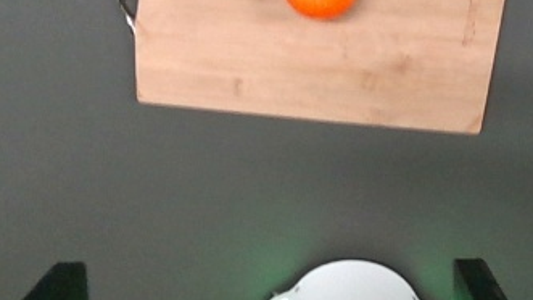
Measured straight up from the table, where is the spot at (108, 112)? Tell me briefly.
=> Its height is 0.000m.
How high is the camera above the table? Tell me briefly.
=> The camera is at 0.556m.
